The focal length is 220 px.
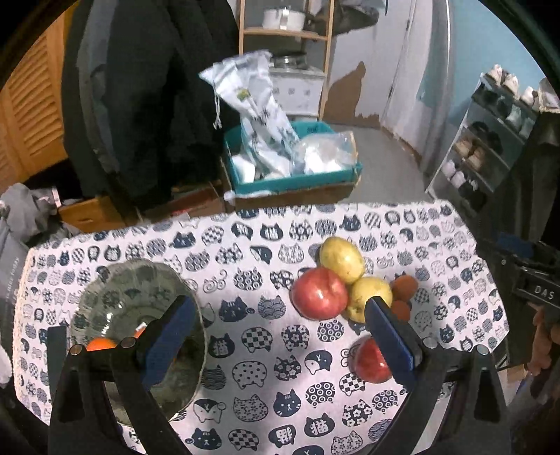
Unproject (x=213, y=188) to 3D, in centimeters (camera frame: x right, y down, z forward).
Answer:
(-23.1, -16.8, 72.5)

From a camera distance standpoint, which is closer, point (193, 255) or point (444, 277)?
point (193, 255)

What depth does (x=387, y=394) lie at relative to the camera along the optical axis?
0.21 metres

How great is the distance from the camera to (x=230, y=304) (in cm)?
27.6

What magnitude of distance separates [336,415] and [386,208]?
39.6cm

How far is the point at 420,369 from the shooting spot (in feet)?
0.17

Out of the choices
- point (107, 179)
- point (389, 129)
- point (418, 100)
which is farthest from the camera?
point (389, 129)

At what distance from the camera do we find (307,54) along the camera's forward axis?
0.62 m

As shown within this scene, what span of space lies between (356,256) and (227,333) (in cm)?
20.7

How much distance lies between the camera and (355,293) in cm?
27.4

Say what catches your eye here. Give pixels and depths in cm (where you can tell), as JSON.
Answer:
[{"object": "red apple", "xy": [319, 293], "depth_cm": 25.3}, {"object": "dark phone", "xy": [56, 336]}, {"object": "bowl", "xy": [116, 291], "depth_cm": 28.6}]

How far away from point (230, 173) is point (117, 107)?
1.110 feet

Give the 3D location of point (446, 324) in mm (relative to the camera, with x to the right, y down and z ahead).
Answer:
(316, 167, 288)

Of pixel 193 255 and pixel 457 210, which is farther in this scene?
pixel 457 210

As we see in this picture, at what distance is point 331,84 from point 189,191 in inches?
52.41

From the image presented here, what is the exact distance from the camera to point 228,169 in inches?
20.89

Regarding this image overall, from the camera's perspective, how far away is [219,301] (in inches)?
11.04

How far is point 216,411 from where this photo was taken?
0.647 feet
